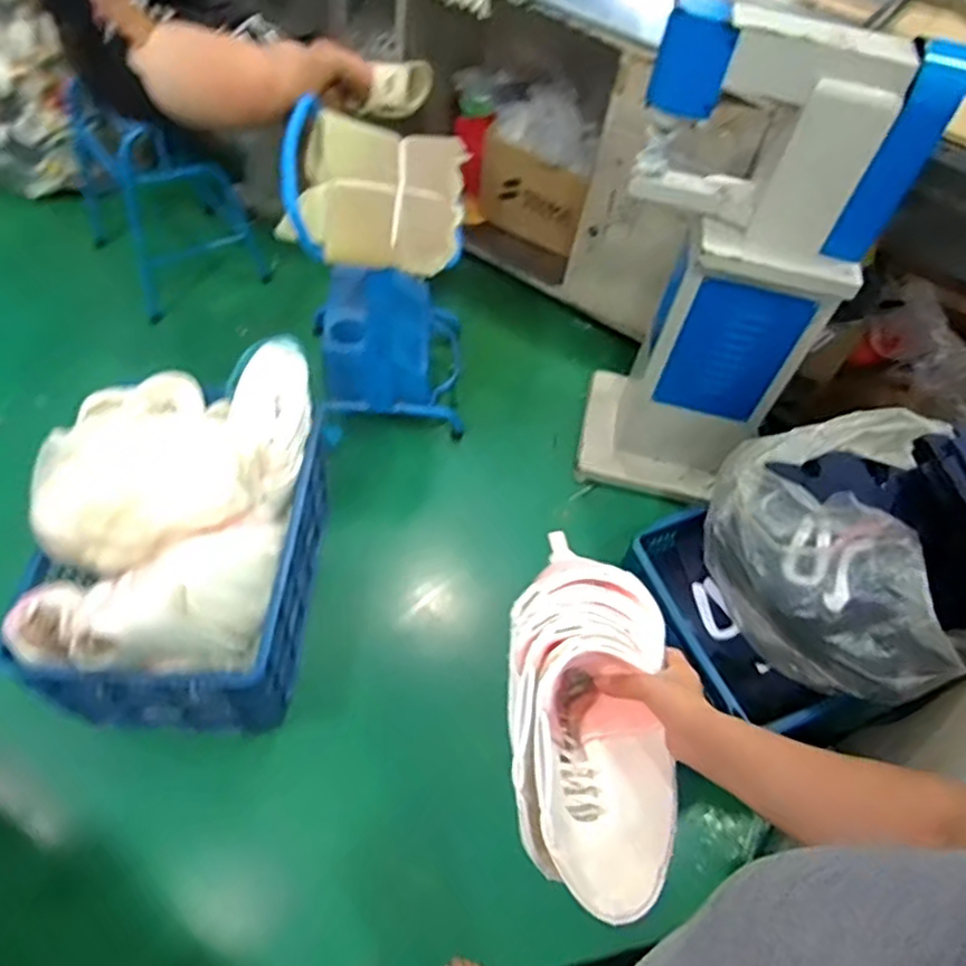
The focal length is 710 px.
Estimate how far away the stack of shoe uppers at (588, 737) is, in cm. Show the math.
Opposite edges: (562, 532), (590, 914)
Physical size ≈ 36.4 cm
Size in the image = √((590 − 562)² + (914 − 532)²) = 383 px
Depth = focal length × physical size ÷ size in the image = 710 × 36.4 ÷ 383 = 67.5 cm
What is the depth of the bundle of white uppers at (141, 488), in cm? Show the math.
Opposite edges: (30, 527), (235, 432)
Physical size ≈ 37.8 cm
Size in the image = √((235 − 30)² + (527 − 432)²) = 226 px
Depth = focal length × physical size ÷ size in the image = 710 × 37.8 ÷ 226 = 118.8 cm
